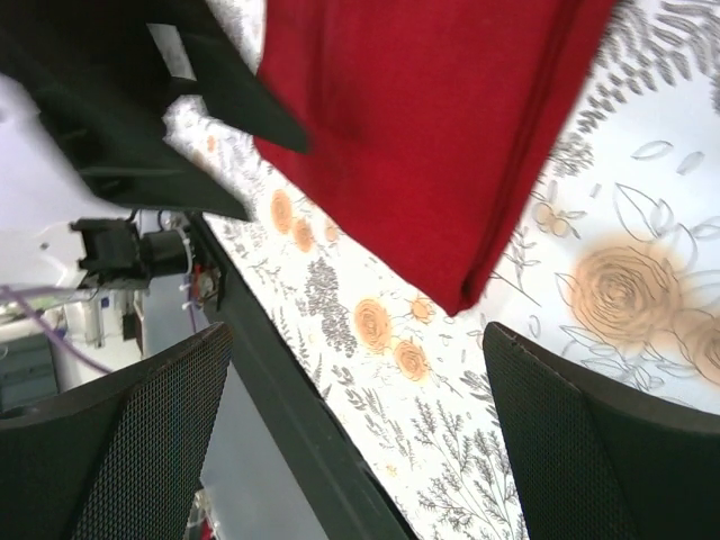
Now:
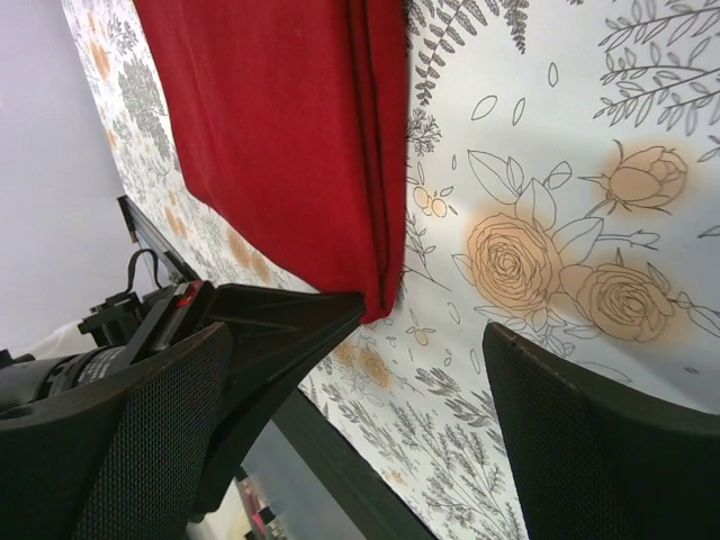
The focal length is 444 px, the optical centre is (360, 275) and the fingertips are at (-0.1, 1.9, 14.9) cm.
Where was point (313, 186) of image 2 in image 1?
[434, 173]
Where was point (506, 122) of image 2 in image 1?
[671, 168]
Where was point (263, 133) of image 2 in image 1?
[392, 109]
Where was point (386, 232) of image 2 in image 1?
[494, 234]
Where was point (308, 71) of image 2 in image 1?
[482, 60]
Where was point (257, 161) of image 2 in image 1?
[370, 134]
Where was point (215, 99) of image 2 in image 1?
[342, 63]
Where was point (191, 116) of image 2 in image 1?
[297, 68]
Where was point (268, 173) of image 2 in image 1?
[379, 149]
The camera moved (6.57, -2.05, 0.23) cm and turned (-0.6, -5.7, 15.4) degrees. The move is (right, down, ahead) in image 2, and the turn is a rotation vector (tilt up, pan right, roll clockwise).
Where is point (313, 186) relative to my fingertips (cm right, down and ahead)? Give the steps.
Match in image 1: (434, 173)
Lens distortion: small
Without the rotation = (434, 173) rotated by (0.6, 5.7, -15.4) degrees = (449, 144)
Shift in x = 449 − 313 = 136 px
Pixels from centre = 449 − 360 = 89 px
Depth = (focal length × move right − pixels from centre × move ahead) / shift = (444 × 6.57 − 89 × 0.23) / 136 = (2917.08 − 20.47) / 136 = 2896.61 / 136 = 21.3 cm
Right of the camera = (x − centre x) × depth / focal length = (313 − 360) × 21.3 / 444 = -2.3 cm
Down from the camera = (y − centre y) × depth / focal length = (186 − 275) × 21.3 / 444 = -4.3 cm
Offset = (right, down, depth) − fingertips = (-2.3, -4.3, 21.3) − (-0.1, 1.9, 14.9) = (-2.2, -6.2, 6.4) cm
Would the fingertips close on that exact spot? no
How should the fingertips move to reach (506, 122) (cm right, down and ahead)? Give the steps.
Match in image 1: (671, 168)
Lens distortion: small
Without the rotation = (671, 168) rotated by (0.6, 5.7, -15.4) degrees = (698, 63)
Shift in x = 698 − 506 = 192 px
Pixels from centre = 698 − 360 = 338 px
Depth = (focal length × move right − pixels from centre × move ahead) / shift = (444 × 6.57 − 338 × 0.23) / 192 = (2917.08 − 77.74) / 192 = 2839.34 / 192 = 14.8 cm
Right of the camera = (x − centre x) × depth / focal length = (506 − 360) × 14.8 / 444 = 4.9 cm
Down from the camera = (y − centre y) × depth / focal length = (122 − 275) × 14.8 / 444 = -5.1 cm
Offset = (right, down, depth) − fingertips = (4.9, -5.1, 14.8) − (-0.1, 1.9, 14.9) = (5.0, -7.0, -0.1) cm
Would the fingertips close on that exact spot? no
